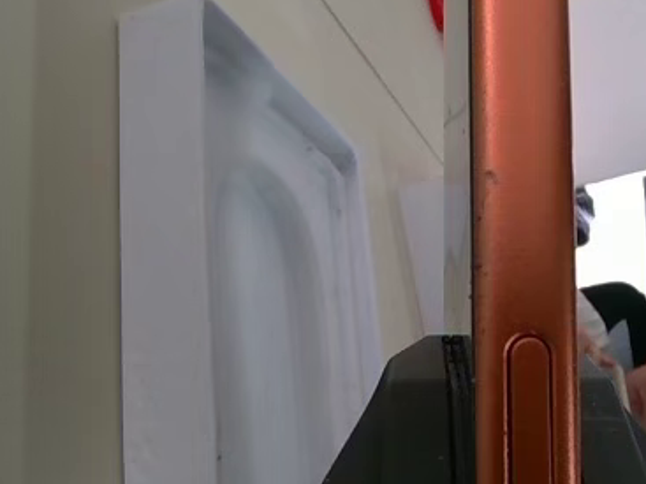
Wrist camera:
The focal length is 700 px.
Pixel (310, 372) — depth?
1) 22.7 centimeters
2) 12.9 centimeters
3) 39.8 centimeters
1

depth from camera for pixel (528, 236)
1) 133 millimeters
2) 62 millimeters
2

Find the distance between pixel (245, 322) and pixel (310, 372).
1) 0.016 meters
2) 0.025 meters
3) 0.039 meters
3

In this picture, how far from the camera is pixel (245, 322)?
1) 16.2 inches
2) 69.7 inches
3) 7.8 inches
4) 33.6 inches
3

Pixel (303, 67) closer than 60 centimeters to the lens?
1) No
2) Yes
2

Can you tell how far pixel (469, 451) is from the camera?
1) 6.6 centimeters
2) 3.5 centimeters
1

